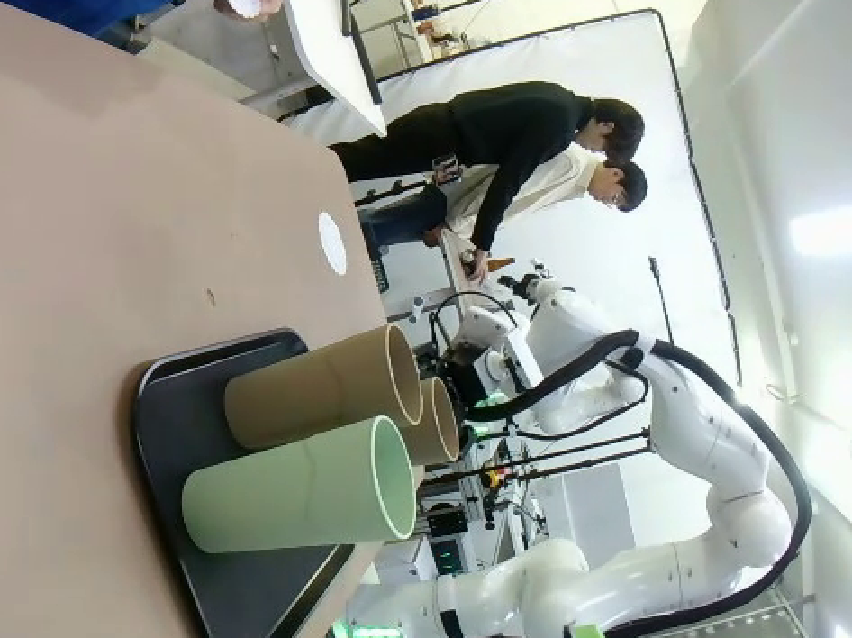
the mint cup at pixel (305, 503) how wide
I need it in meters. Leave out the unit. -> 0.07
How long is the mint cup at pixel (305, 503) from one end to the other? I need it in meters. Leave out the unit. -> 0.17
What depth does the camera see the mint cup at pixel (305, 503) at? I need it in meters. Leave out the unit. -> 0.41
